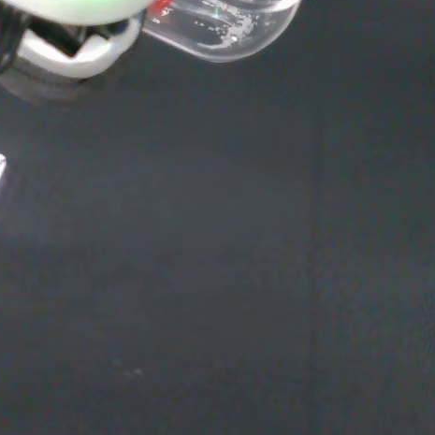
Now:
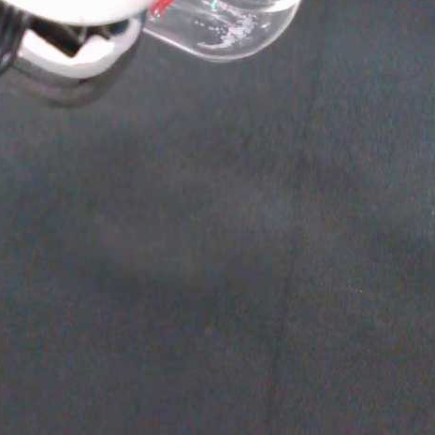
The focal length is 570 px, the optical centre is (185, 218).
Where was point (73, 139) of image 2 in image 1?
[185, 287]
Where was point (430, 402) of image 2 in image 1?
[404, 425]
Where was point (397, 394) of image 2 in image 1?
[385, 421]
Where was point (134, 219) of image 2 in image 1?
[226, 332]
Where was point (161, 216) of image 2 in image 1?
[241, 329]
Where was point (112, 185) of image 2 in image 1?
[211, 313]
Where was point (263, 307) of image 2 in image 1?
[305, 378]
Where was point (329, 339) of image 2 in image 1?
[344, 393]
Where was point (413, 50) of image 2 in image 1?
[376, 212]
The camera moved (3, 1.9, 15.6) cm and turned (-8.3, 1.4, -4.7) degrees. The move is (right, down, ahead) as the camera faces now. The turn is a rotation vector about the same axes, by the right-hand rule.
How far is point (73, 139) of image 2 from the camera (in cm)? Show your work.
Match in image 1: (185, 287)
Lens distortion: small
Corrected for the turn = (185, 287) rotated by (8.3, -1.4, 4.7) degrees = (169, 203)
Parallax in x = 169 − 73 = 96 px
Pixels from centre = 169 − 185 = -16 px
Depth = (focal length × move right − pixels from centre × move ahead) ÷ parallax = (570 × 3 − (-16) × 15.6) ÷ 96 = (1710 − (-249.6)) ÷ 96 = 1959.6 ÷ 96 = 20.4 cm
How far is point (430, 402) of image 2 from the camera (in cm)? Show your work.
Match in image 1: (404, 425)
Lens distortion: small
Corrected for the turn = (404, 425) rotated by (8.3, -1.4, 4.7) degrees = (366, 350)
Parallax in x = 366 − 430 = -64 px
Pixels from centre = 366 − 185 = 181 px
Depth = (focal length × move right − pixels from centre × move ahead) ÷ parallax = (570 × 3 − 181 × 15.6) ÷ (-64) = (1710 − 2823.6) ÷ (-64) = -1113.6 ÷ (-64) = 17.4 cm
